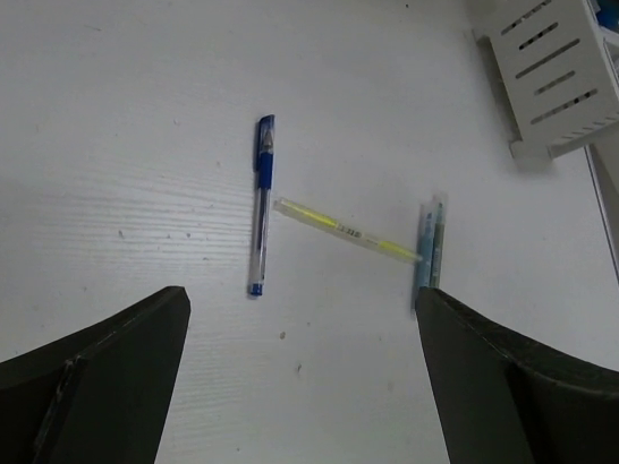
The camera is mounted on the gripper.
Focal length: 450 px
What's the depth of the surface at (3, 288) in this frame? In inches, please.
About 9.5 inches.

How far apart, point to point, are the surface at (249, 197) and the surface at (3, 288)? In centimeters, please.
About 16.6 centimeters.

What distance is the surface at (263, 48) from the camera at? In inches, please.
About 15.3 inches.

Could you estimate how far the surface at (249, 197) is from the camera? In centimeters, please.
About 34.0 centimeters.

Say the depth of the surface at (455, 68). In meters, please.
About 0.549 meters.

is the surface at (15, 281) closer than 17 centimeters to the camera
No.

